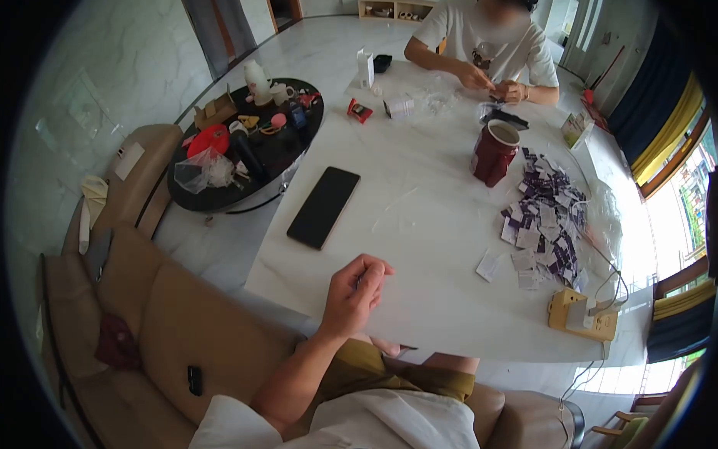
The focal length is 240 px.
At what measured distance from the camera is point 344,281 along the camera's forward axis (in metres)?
0.293

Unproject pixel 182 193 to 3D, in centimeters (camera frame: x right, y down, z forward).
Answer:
(-175.3, -30.8, 184.5)

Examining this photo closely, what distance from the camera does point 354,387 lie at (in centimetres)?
49.6

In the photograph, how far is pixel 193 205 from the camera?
1965mm

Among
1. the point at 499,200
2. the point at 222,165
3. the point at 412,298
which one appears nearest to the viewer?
the point at 412,298

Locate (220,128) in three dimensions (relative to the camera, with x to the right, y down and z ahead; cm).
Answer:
(-78.0, -53.8, 107.6)

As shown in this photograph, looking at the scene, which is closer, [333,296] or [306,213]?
[333,296]

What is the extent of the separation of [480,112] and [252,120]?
1.032 meters

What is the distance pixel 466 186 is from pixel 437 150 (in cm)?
10.8

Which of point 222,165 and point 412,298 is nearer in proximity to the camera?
point 412,298

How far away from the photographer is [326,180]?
448 millimetres

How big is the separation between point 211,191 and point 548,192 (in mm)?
2694

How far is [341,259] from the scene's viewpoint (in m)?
0.383

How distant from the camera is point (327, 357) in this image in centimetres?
30.2

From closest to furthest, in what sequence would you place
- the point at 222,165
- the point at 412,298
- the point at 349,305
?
the point at 349,305 → the point at 412,298 → the point at 222,165

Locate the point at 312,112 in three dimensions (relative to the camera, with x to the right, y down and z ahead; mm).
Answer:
(-230, -553, 1059)

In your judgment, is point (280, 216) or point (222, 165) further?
point (222, 165)

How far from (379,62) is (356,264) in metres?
0.660

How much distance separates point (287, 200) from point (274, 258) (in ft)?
0.387

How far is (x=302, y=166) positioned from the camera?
0.478m

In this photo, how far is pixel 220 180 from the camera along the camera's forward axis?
85.0 cm

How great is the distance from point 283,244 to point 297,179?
0.462 feet

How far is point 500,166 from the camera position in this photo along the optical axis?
0.363 metres
